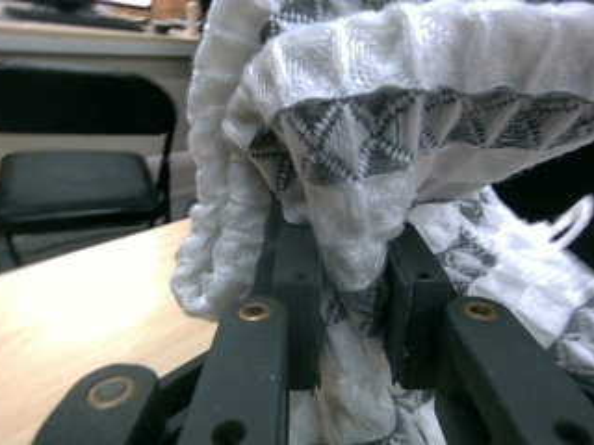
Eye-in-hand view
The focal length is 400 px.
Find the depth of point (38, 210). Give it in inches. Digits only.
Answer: 38.6
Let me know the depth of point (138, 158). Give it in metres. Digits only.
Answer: 1.305
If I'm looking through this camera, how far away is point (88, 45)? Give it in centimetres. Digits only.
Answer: 137.8
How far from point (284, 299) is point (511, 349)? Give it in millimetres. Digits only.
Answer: 38
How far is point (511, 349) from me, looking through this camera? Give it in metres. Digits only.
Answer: 0.059
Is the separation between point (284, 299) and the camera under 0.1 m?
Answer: Yes.
